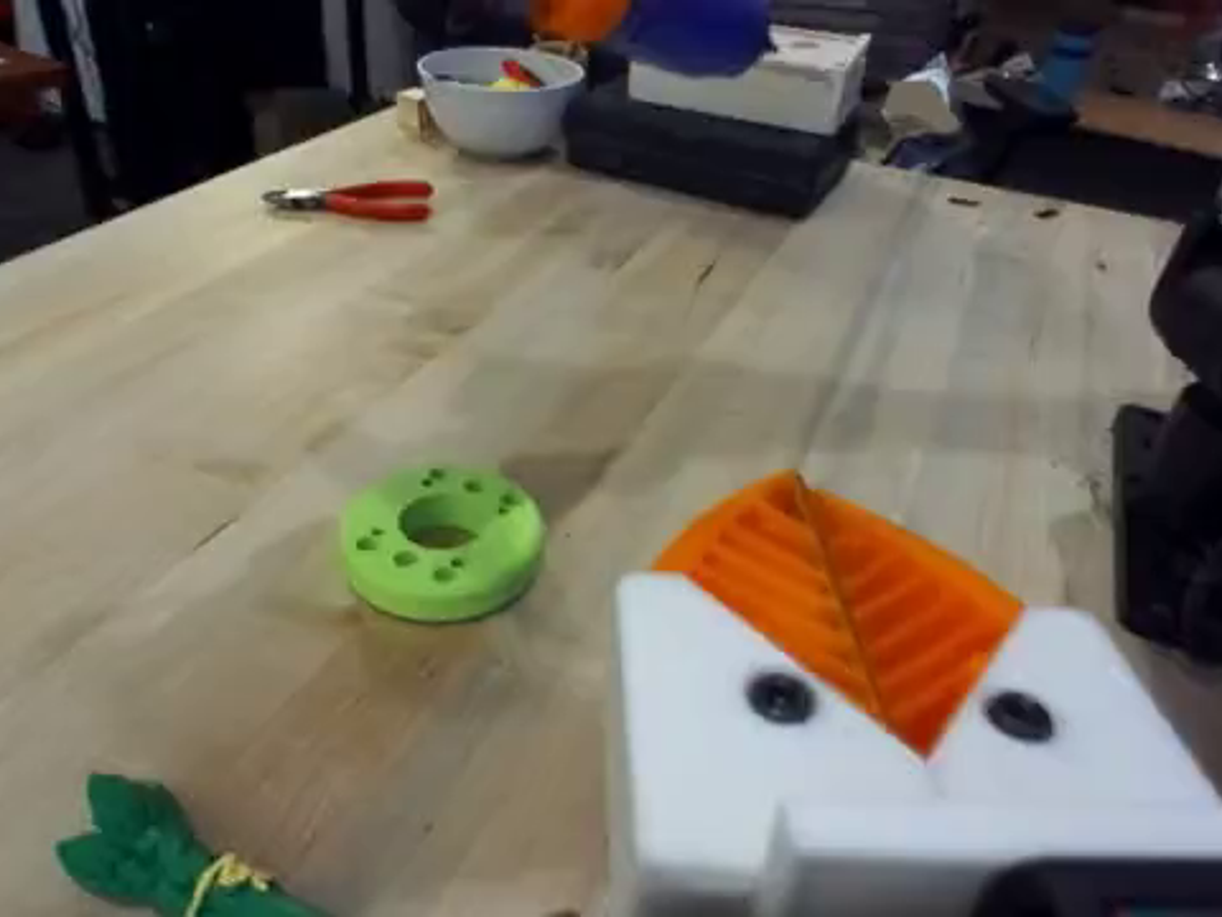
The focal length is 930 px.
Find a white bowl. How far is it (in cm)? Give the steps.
Position in the image: (497, 123)
Edges: (428, 101), (566, 101)
Size in the image = 566 - 428 = 138 px
Real size ≈ 12.2 cm
Depth = focal length · real size / size in the image = 930 · 12.2 / 138 = 82.2 cm
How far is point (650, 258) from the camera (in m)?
0.70
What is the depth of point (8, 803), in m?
0.31
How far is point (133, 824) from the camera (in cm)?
28.5
